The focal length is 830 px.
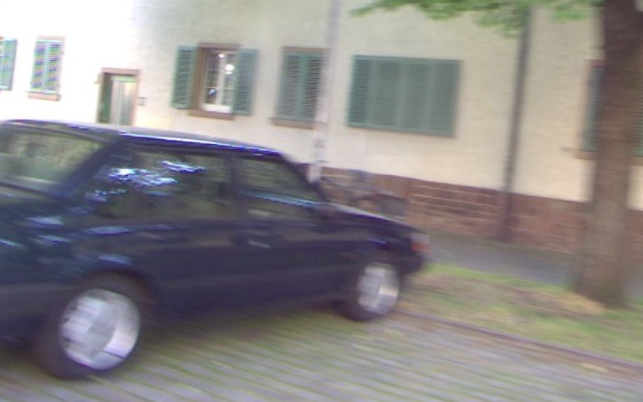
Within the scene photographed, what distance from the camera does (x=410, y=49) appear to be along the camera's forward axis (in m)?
15.5

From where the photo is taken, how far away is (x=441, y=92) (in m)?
14.9

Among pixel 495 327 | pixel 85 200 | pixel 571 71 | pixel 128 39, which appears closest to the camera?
pixel 85 200

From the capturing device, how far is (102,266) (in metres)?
4.85

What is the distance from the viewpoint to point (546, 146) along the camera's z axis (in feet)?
44.8

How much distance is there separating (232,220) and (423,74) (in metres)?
10.4

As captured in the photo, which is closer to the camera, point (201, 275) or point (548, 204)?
point (201, 275)

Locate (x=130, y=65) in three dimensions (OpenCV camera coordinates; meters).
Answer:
(-4.43, -3.09, 20.50)

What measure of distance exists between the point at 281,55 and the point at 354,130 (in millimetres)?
2502

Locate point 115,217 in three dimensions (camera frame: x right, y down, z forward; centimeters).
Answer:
(-119, 9, 512)

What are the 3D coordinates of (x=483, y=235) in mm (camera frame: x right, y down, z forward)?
(2865, 594, 14291)

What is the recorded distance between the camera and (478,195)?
14380 mm

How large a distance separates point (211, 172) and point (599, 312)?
4138 millimetres

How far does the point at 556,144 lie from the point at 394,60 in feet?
12.4

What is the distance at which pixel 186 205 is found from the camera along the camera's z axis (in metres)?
5.92

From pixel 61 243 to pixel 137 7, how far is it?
16582mm

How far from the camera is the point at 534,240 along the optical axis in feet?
44.9

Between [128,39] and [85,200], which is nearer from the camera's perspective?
[85,200]

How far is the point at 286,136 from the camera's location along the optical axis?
1734 centimetres

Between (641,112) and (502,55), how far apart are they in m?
6.53

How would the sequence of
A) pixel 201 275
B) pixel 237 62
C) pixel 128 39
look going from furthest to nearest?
pixel 128 39
pixel 237 62
pixel 201 275

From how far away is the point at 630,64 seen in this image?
7839 mm

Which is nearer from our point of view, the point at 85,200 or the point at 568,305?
the point at 85,200
